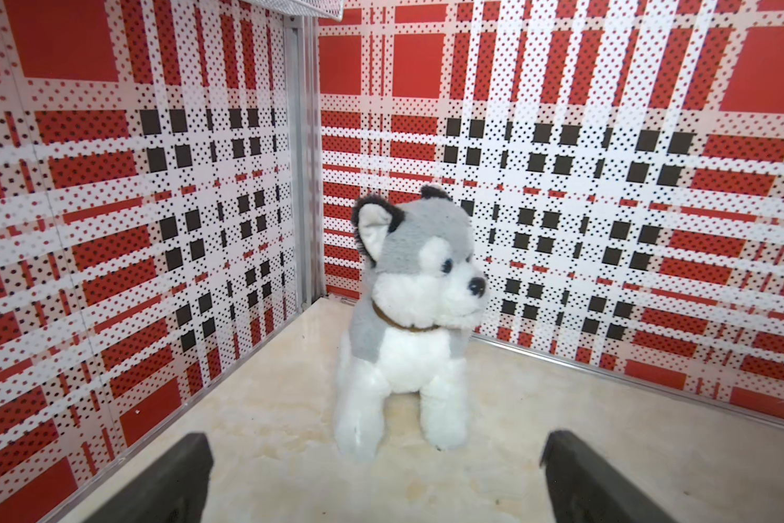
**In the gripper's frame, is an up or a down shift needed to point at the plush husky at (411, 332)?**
down

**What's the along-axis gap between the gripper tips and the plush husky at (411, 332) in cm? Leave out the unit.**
19.1

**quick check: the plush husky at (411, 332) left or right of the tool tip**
right

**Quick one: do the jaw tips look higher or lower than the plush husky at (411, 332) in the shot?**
lower

